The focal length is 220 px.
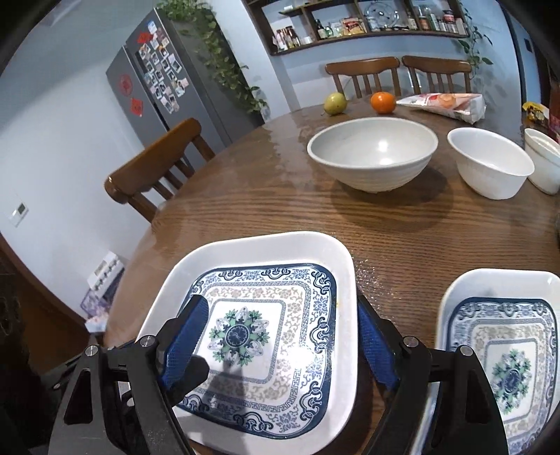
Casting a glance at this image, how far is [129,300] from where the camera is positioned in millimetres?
240

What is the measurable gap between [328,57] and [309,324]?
1543mm

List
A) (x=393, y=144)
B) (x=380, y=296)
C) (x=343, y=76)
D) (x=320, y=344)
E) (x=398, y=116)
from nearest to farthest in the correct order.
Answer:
(x=320, y=344) → (x=380, y=296) → (x=393, y=144) → (x=398, y=116) → (x=343, y=76)

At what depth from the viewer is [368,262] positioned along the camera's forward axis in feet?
0.532

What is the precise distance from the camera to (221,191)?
36.0 centimetres

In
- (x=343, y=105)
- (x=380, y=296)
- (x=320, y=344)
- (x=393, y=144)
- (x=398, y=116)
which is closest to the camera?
(x=320, y=344)

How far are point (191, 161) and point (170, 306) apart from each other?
1500 millimetres

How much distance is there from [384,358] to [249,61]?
1.590m

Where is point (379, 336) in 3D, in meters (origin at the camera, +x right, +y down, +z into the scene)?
(0.041, 0.040, 0.075)

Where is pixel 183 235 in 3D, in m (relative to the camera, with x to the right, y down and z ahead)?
(-0.141, -0.005, 0.301)

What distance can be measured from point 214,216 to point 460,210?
310 mm

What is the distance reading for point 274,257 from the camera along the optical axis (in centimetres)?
16.5

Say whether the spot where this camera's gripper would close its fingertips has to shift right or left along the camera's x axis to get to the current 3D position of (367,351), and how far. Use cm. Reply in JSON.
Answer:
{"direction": "right", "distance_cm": 4.0}

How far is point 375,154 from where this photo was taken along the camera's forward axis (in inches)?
9.36

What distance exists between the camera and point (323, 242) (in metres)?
0.146

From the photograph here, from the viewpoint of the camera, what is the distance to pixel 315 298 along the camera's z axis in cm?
13.3

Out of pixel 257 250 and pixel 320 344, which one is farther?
pixel 257 250

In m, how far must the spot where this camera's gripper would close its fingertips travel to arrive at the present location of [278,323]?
0.016

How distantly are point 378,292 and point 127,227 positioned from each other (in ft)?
5.998

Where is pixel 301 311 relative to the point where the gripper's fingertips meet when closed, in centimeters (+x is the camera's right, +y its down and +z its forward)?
(1.4, 0.9, 0.1)

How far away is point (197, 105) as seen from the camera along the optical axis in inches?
40.12

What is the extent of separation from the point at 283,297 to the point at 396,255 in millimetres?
96

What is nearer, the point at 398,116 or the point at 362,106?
the point at 398,116

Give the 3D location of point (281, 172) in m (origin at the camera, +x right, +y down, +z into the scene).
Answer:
(0.005, -0.103, 0.325)

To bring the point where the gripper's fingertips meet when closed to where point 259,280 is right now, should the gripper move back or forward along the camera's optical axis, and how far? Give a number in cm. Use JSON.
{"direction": "forward", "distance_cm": 2.8}

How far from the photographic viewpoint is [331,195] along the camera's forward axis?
0.787ft

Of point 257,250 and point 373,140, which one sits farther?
point 373,140
